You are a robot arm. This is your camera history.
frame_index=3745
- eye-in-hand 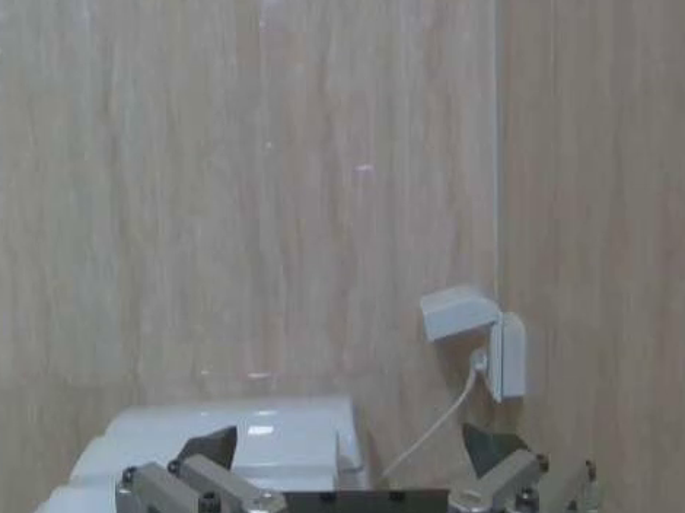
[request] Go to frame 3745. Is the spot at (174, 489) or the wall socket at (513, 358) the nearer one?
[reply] The spot at (174, 489)
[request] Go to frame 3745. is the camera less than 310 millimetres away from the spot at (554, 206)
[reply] No
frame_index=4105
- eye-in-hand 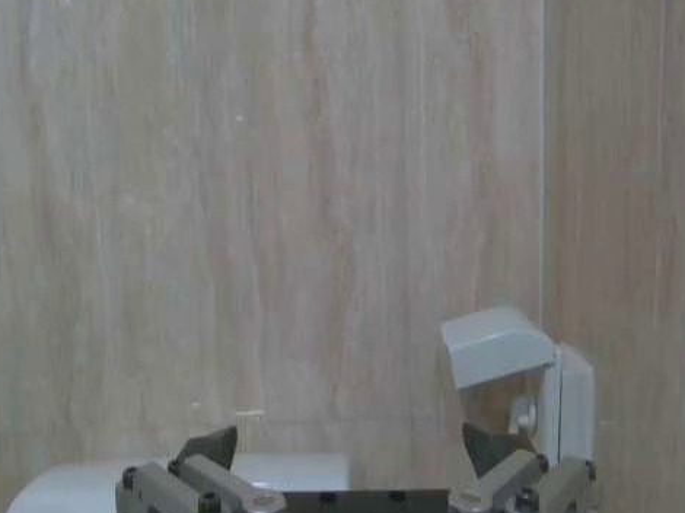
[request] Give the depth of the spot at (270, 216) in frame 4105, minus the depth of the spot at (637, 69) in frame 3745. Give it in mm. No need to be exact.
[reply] 204 millimetres
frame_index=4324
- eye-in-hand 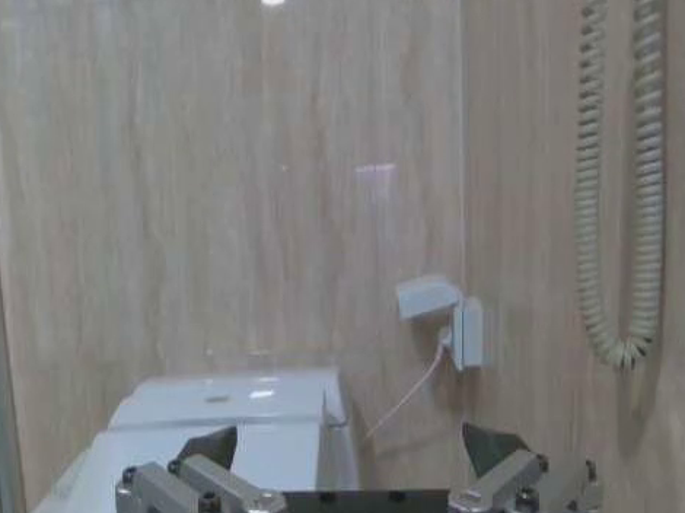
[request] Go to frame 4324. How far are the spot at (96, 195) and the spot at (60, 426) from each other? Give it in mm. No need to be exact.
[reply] 416 millimetres
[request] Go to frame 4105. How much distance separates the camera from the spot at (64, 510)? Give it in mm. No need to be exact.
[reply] 532 millimetres
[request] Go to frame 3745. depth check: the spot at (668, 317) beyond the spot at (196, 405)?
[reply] No
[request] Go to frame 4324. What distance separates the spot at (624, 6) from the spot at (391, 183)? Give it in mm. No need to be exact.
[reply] 633 millimetres
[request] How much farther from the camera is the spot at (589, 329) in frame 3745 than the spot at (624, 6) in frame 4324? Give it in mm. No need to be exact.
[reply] 144 millimetres
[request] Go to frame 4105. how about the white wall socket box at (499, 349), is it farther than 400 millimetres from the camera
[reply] Yes
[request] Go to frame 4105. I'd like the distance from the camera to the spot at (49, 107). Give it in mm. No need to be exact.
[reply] 667 millimetres
